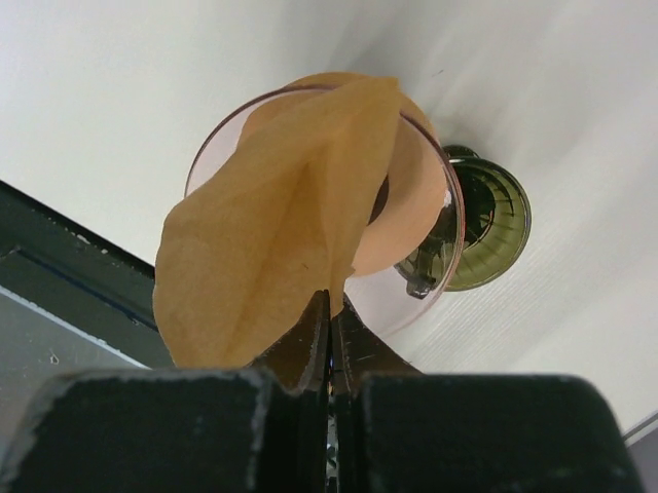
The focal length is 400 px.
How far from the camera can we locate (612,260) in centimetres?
37.6

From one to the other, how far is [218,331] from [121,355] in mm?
415

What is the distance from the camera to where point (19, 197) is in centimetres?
41.7

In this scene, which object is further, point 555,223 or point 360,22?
point 555,223

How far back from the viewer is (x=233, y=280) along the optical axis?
0.16m

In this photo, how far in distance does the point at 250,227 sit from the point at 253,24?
0.24 m

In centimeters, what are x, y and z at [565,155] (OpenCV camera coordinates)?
(19.9, -8.1, 34.1)

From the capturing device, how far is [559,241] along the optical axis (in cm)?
37.4

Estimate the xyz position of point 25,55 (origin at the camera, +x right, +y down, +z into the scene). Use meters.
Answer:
(-0.277, -0.174, 0.357)

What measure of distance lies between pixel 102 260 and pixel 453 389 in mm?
482

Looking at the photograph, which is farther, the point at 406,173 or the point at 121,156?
the point at 121,156

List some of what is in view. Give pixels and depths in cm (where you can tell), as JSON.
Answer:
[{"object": "dripper", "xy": [427, 258]}, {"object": "brown paper coffee filter", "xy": [279, 236], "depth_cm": 16.6}]

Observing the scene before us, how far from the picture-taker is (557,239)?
373 millimetres

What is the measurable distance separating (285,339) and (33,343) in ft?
1.82

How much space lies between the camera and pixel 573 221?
0.36m

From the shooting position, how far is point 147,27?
0.34m

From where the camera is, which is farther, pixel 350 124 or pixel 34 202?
pixel 34 202

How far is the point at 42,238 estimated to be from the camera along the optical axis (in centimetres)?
43.2
